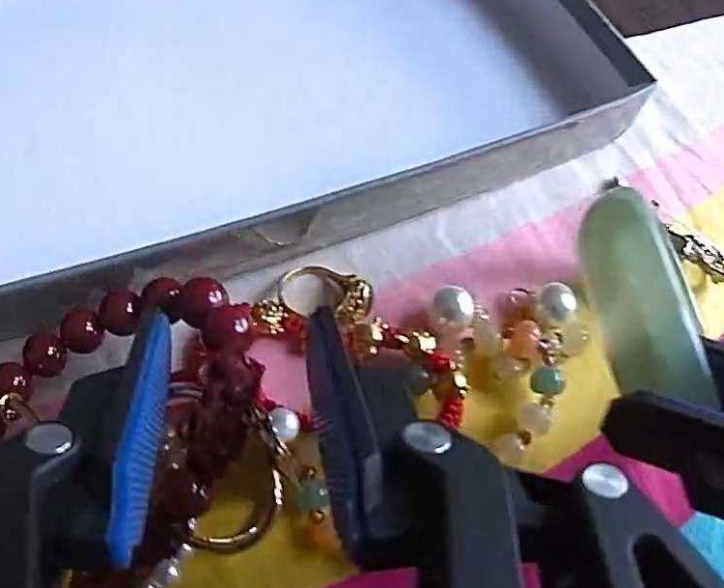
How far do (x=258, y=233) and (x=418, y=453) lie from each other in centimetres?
7.9

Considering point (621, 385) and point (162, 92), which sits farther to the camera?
point (162, 92)

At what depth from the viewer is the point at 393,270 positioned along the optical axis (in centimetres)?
17.5

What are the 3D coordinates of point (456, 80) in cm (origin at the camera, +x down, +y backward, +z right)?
(-7.7, -21.1, 3.7)

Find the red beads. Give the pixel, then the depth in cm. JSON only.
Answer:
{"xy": [121, 311], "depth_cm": 13.3}

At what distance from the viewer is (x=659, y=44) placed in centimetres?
25.2

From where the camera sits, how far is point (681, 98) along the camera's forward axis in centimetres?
23.6

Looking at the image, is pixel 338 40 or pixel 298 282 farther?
pixel 338 40

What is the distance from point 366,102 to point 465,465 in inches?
5.79

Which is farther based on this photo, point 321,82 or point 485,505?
point 321,82

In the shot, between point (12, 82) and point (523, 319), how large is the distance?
0.189 metres

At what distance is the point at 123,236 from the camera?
0.160 m

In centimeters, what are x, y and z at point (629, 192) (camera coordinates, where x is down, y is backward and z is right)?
(-2.0, -12.8, 6.3)

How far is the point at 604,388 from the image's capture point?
0.561 ft

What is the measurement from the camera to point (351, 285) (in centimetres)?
16.2

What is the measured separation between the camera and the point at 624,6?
0.260 meters

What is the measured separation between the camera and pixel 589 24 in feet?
0.670

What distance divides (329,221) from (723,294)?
0.501 ft
